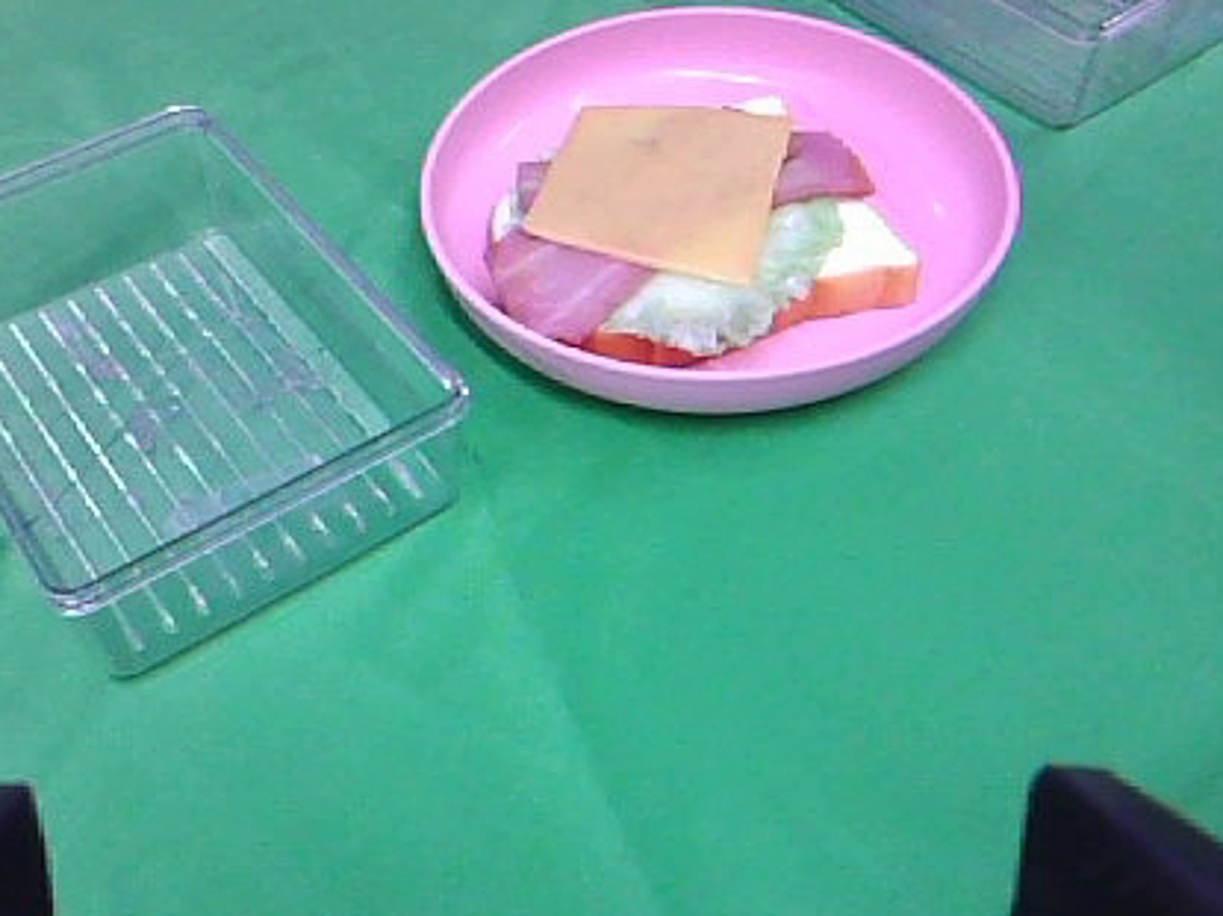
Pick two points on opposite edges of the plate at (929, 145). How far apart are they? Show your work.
Real span ≈ 20.7 cm
Edge pixels: (422, 209), (1018, 209)
Span in pixels = 1018 − 422 = 596 px
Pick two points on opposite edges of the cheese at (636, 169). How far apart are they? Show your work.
Real span ≈ 7.8 cm
Edge pixels: (561, 150), (769, 204)
Span in pixels = √((769 − 561)² + (204 − 150)²) = 215 px
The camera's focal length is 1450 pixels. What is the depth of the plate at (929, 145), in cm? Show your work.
Distance from the camera = focal length × real span ÷ span in pixels = 1450 × 20.7 ÷ 596 = 50.4 cm
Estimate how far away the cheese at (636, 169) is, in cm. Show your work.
Distance from the camera = focal length × real span ÷ span in pixels = 1450 × 7.8 ÷ 215 = 52.6 cm
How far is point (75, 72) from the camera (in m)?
0.637
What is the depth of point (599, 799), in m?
0.397
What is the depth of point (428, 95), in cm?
61.4
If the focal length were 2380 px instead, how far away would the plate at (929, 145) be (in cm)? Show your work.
Distance from the camera = focal length × real span ÷ span in pixels = 2380 × 20.7 ÷ 596 = 82.7 cm
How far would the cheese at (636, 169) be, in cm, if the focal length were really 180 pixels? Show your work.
Distance from the camera = focal length × real span ÷ span in pixels = 180 × 7.8 ÷ 215 = 6.5 cm
